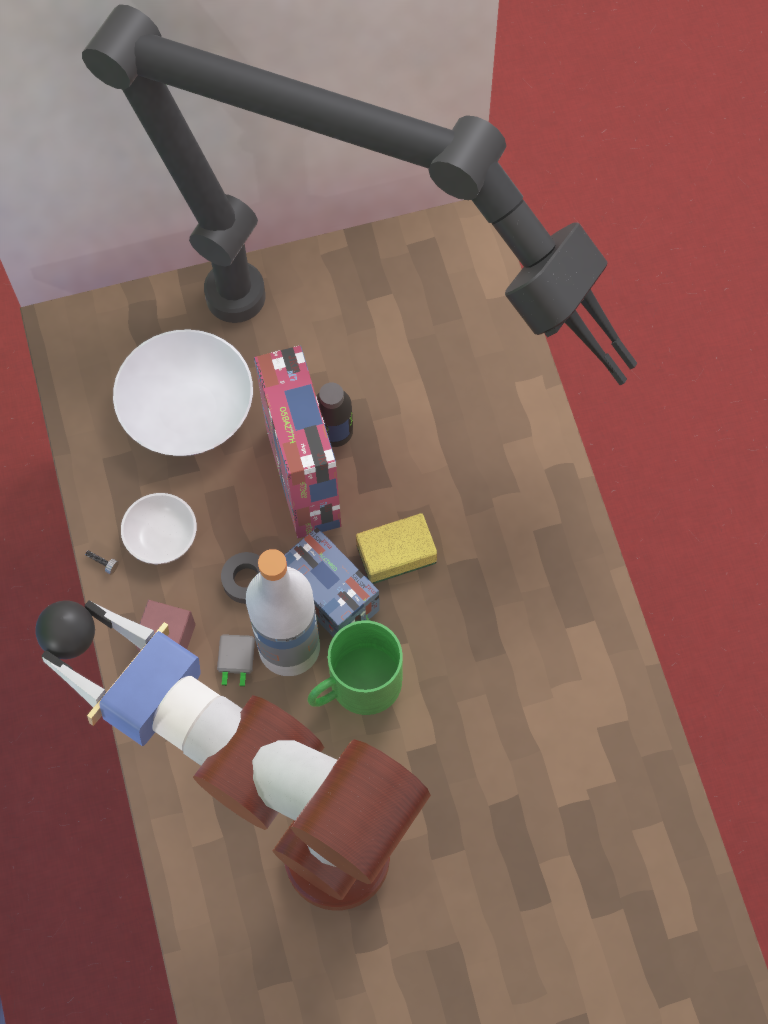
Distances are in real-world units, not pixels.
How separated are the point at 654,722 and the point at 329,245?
77.8cm

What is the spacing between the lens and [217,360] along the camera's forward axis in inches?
86.04

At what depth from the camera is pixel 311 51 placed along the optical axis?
2038mm

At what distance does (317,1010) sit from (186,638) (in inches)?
18.33

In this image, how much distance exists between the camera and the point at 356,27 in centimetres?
202.0

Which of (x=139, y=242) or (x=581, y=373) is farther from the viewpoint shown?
(x=581, y=373)

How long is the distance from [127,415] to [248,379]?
0.16 m

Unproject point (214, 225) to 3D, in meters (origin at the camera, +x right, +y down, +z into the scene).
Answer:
(-0.207, -0.350, 2.046)

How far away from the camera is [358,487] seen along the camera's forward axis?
214.4cm

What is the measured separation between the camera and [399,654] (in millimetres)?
1969

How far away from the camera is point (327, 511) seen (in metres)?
2.06

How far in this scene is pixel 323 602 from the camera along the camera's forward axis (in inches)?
78.99

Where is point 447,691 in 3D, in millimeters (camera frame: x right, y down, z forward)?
(77, 219, 2043)

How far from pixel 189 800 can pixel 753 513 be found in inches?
49.03

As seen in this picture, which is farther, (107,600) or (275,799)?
(107,600)

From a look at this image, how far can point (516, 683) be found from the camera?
2046 millimetres

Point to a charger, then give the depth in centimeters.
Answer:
(235, 656), 204.8 centimeters

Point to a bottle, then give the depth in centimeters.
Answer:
(336, 413), 208.7 centimeters

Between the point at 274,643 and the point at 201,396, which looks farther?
the point at 201,396
